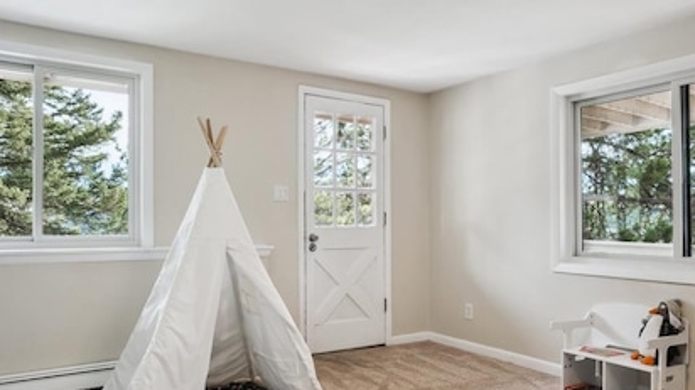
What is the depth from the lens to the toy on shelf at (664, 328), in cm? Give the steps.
Edge pixels: (668, 299), (668, 364)
Physical size parallel to the image plane ≈ 35.2 cm
Apparent size = 364 − 299 = 65 px
Focal length ≈ 590 px
Depth = focal length × physical size / apparent size = 590 × 35.2 / 65 = 319.5 cm
